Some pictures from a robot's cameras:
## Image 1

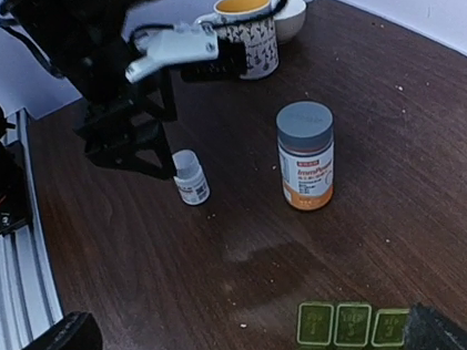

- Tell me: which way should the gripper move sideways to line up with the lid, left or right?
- right
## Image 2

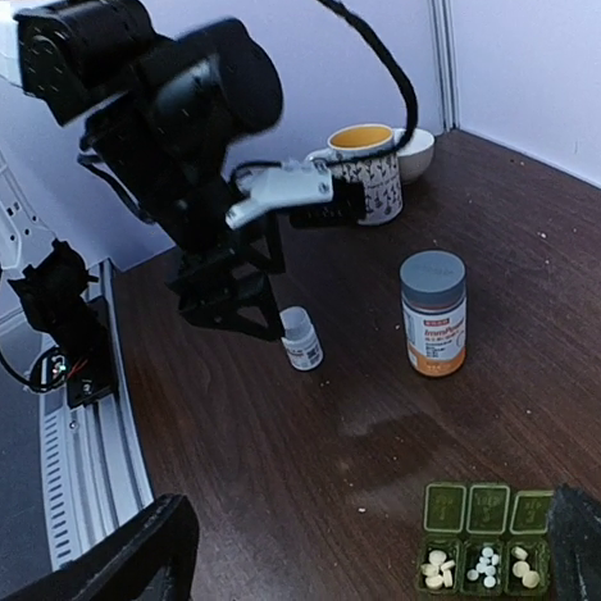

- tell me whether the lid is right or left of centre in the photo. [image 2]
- right
